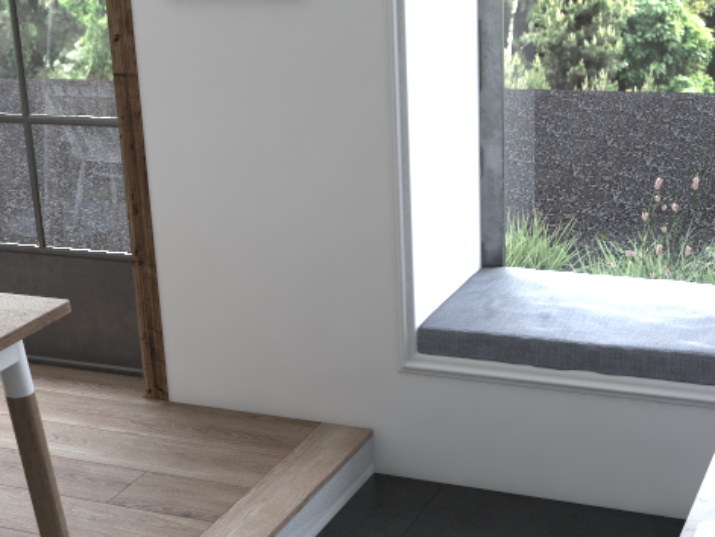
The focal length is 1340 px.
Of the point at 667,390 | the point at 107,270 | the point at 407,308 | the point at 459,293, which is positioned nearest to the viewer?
the point at 667,390

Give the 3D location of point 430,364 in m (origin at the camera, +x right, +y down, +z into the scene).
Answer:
(0.20, 0.27, 3.73)

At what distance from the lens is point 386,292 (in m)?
3.72

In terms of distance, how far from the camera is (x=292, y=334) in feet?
12.7

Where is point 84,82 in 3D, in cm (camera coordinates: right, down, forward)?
(-84, -57, 409)

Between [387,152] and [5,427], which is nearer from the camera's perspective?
[387,152]

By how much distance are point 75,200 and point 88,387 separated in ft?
1.96

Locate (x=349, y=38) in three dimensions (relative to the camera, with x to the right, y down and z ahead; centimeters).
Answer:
(-2, -60, 354)

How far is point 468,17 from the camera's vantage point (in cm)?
392

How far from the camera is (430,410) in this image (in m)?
3.77

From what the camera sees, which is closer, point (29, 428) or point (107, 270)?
point (29, 428)

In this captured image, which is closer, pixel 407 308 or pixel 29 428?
pixel 29 428

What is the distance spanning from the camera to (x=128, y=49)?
3.82m

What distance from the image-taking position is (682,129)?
3.87 metres

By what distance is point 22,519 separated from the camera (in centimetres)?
342

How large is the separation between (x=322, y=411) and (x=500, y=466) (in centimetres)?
55

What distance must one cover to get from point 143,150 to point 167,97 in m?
0.18

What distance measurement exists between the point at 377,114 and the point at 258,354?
0.83 metres

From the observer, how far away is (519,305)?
381cm

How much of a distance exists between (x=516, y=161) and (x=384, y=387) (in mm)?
826

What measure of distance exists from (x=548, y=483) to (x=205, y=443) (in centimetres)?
97

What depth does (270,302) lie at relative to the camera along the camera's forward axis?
388 cm

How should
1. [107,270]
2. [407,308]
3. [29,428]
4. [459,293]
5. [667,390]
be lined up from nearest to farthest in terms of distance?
[29,428]
[667,390]
[407,308]
[459,293]
[107,270]
